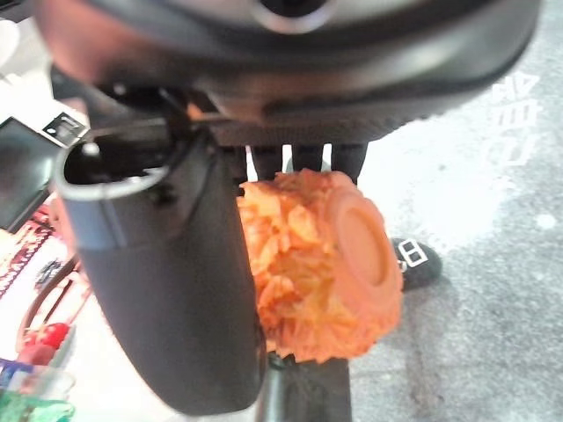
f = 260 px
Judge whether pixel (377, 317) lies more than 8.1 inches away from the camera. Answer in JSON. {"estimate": false}
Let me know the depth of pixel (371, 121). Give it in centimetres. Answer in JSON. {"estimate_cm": 6.2}
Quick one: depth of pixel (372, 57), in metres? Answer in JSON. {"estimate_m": 0.042}
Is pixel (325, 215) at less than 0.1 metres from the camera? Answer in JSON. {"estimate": true}
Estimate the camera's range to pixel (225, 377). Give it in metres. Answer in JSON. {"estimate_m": 0.071}
